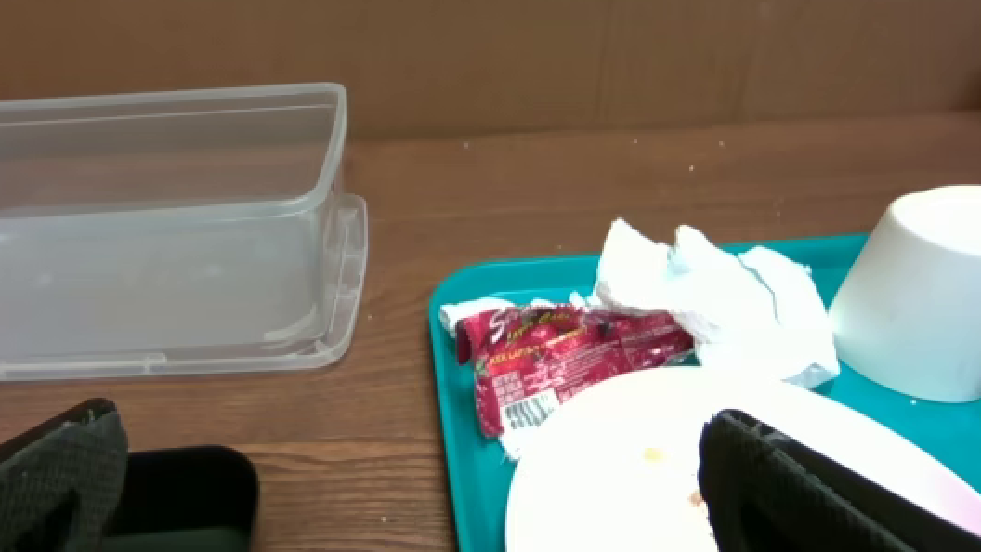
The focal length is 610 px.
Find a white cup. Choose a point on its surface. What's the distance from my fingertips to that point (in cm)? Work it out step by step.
Where the fingertips would meet: pixel (411, 433), depth ≈ 9.5 cm
White cup: pixel (920, 307), depth ≈ 28.1 cm
Forward = object depth − fingertip depth = 28.1 − 9.5 = 18.6 cm
Right of the fingertips ≈ 23.8 cm
Down from the fingertips ≈ 0.7 cm
Total distance = √(forward² + right² + down²) = √(18.6² + 23.8² + 0.7²) = 30.2 cm
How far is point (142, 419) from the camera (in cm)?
31.5
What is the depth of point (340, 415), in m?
0.312
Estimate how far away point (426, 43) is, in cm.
57.7
